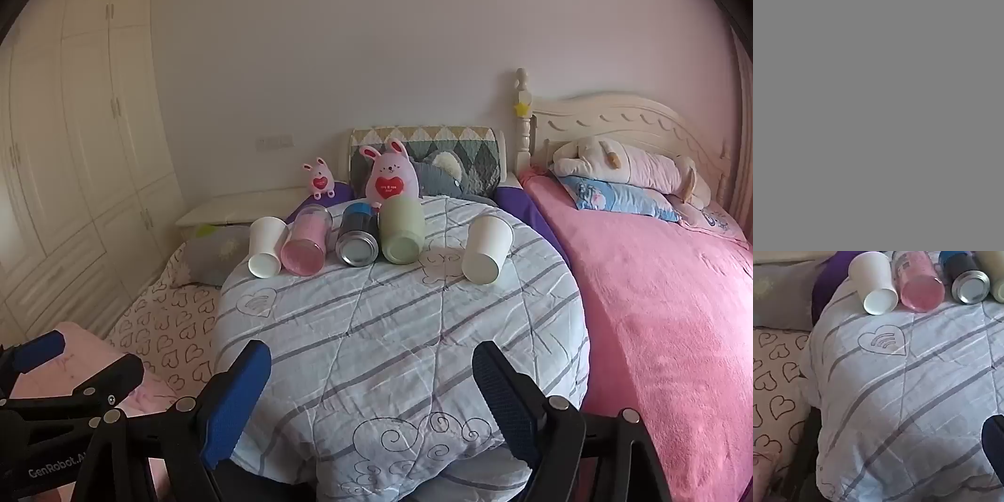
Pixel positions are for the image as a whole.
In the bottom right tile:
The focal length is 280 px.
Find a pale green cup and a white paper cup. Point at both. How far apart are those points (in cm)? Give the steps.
Pale green cup: at (1002, 273), depth: about 38.6 cm
White paper cup: at (873, 288), depth: about 38.7 cm
Offset across the image: about 20.3 cm
Depth offset = 38.7 - 38.6 = 0.1 cm
Total distance = sqrt(offset across the image^2 + depth offset^2) = sqrt(20.3^2 + 0.1^2) = 20.3 cm
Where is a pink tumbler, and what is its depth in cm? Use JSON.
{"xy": [918, 279], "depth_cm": 38.4}
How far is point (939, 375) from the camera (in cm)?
31.1
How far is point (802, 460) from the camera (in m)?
0.76
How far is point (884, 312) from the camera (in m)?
0.41
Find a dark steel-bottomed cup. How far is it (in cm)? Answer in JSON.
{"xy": [966, 277], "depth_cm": 38.9}
